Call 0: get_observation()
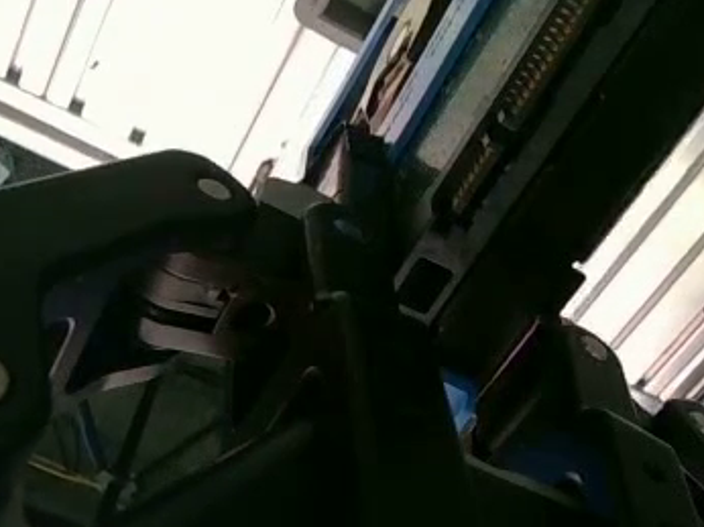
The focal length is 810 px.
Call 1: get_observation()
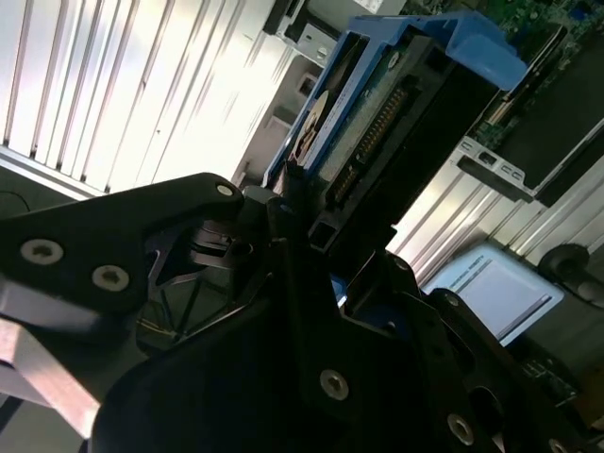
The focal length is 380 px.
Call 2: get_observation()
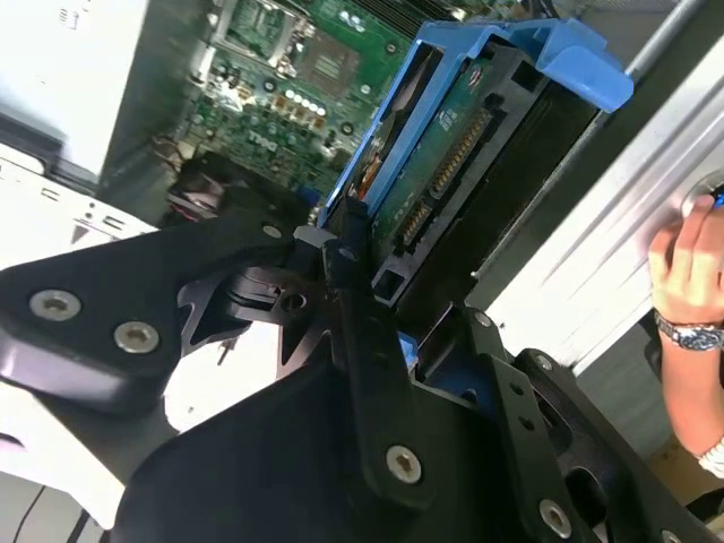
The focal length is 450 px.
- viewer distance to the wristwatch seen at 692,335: 49.1 cm.
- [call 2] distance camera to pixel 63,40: 23.2 cm.
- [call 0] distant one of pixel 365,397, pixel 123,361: Pixel 123,361.
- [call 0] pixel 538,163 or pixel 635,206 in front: Pixel 538,163.
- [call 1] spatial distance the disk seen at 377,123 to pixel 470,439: 8.4 cm.
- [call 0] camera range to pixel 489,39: 13.5 cm.
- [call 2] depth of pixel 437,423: 8.2 cm.
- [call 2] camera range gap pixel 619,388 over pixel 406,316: 166.0 cm.
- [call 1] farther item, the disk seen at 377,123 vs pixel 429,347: The disk seen at 377,123.
